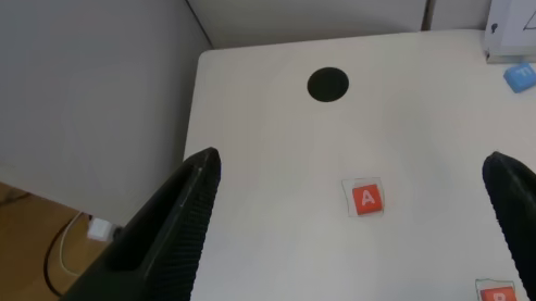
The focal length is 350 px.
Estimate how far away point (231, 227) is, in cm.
43.3
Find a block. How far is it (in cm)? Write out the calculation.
Location: (520, 74)
Opposite edges: (515, 65), (527, 88)
Apparent size = √((527 − 515)² + (88 − 65)²) = 26 px
Physical size ≈ 3.4 cm
Distance from the camera = focal length × physical size / apparent size = 350 × 3.4 / 26 = 45.8 cm
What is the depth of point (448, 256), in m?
0.391
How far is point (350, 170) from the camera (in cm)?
44.2
